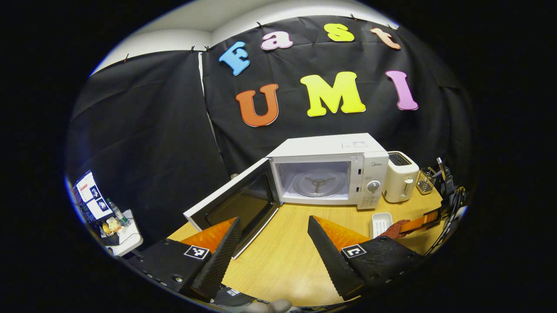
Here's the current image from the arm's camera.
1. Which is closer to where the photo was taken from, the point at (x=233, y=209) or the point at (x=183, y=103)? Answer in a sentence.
Looking at the point at (x=233, y=209) and the point at (x=183, y=103), the camera sits closer to the point at (x=233, y=209).
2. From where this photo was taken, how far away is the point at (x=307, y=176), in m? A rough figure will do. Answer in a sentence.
The point at (x=307, y=176) has a depth from the camera of 0.64 m.
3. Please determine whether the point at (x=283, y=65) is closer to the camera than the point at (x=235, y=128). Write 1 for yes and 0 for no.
1
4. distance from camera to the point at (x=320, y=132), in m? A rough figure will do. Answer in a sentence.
The camera is separated from the point at (x=320, y=132) by 0.75 m.
